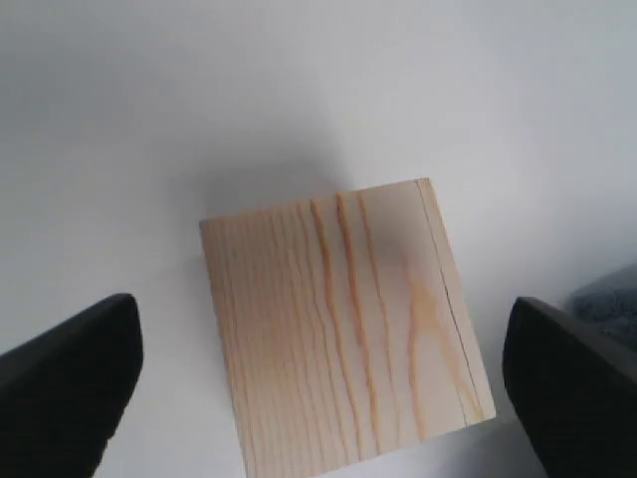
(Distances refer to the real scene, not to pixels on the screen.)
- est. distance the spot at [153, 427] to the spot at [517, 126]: 8.7 inches
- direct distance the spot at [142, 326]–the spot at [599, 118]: 9.9 inches
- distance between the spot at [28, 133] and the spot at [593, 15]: 11.7 inches
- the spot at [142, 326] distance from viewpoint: 8.2 inches
